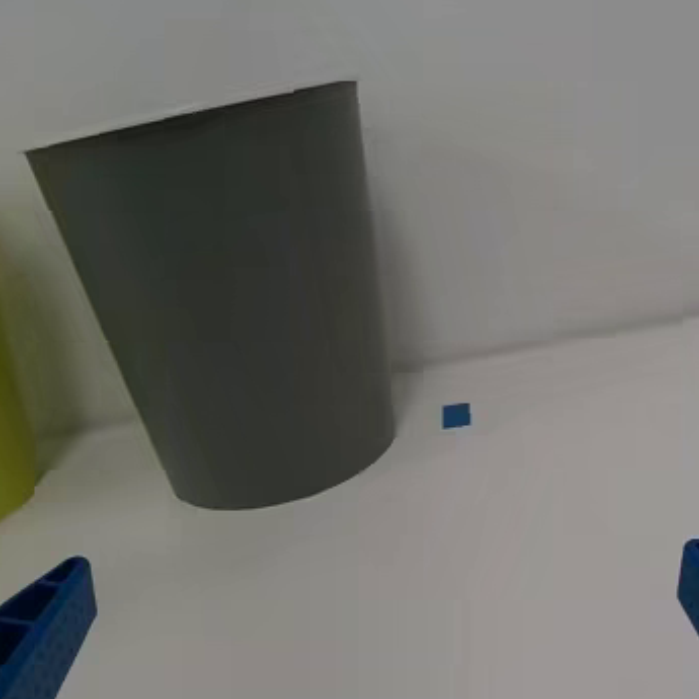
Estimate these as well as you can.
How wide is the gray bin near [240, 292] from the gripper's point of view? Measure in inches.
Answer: 6.3 inches
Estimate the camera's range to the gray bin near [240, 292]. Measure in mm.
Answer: 427 millimeters
